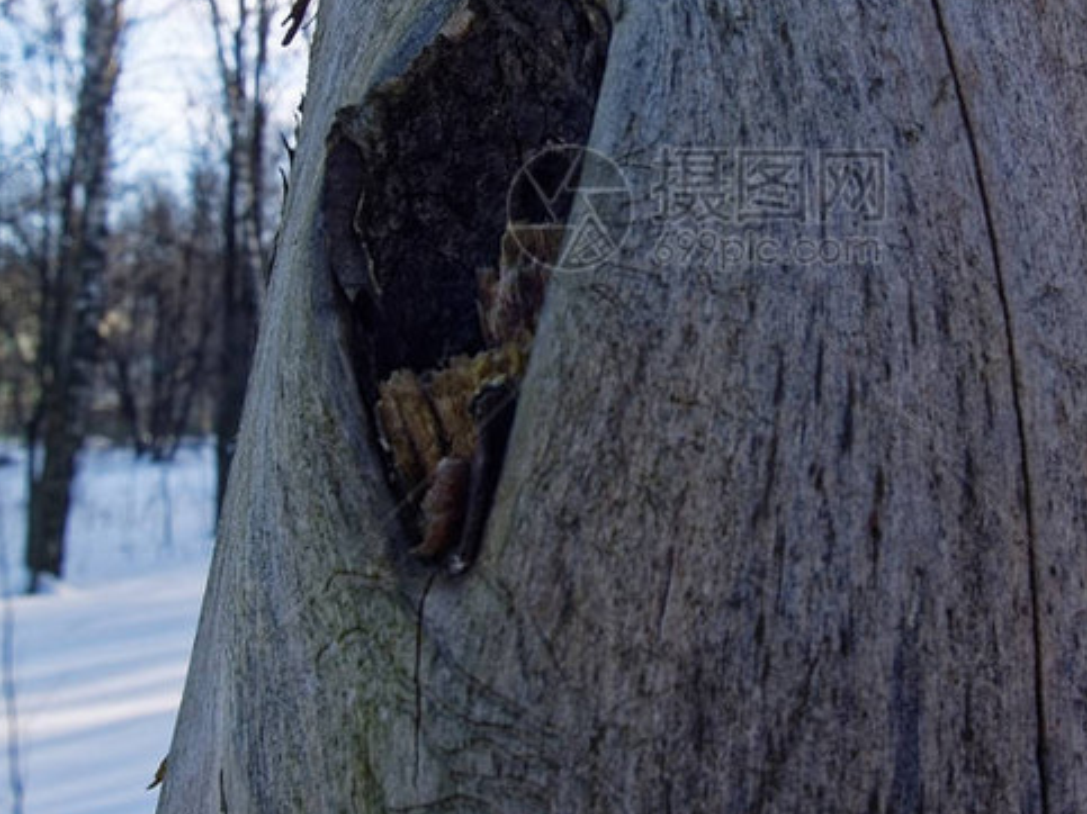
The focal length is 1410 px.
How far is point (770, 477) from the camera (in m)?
0.373
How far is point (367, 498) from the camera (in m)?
0.423
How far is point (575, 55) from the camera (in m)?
0.464
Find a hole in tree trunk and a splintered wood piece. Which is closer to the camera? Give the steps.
Hole in tree trunk: pixel (457, 237), depth ≈ 49.1 cm
Splintered wood piece: pixel (408, 428), depth ≈ 43.5 cm
Comparison: 43.5 < 49.1
Closer to the camera: splintered wood piece
